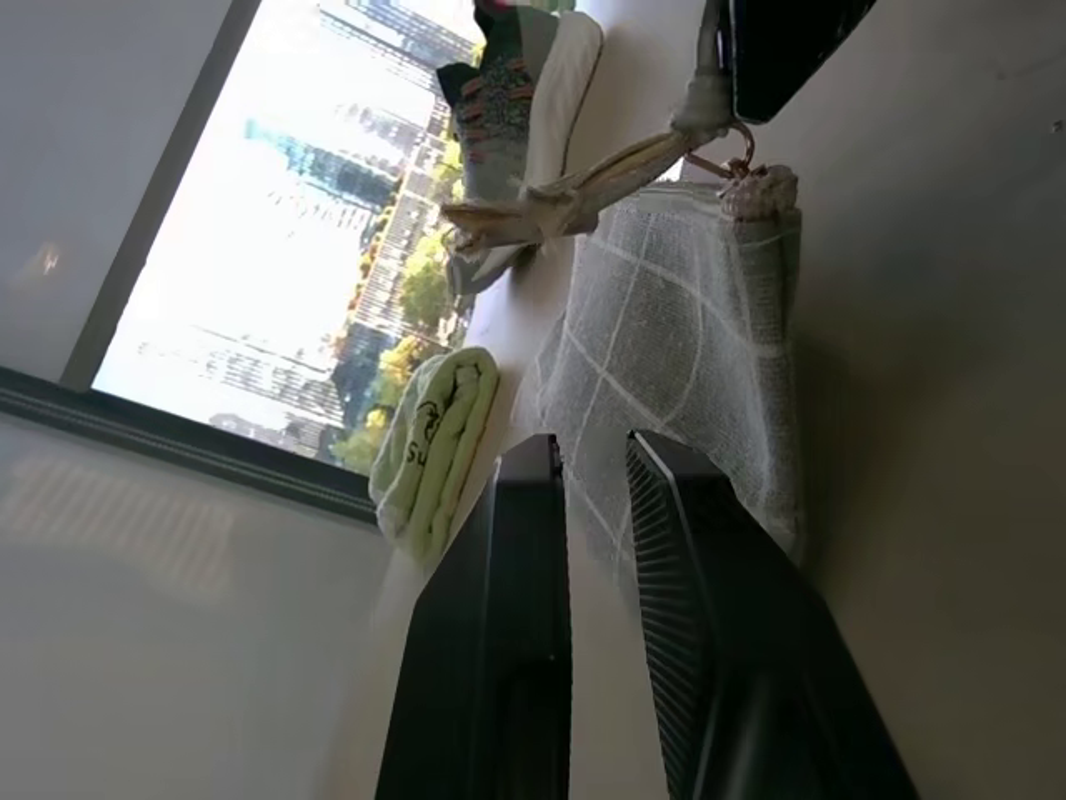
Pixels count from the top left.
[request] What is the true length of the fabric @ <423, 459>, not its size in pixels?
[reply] 5.3 inches
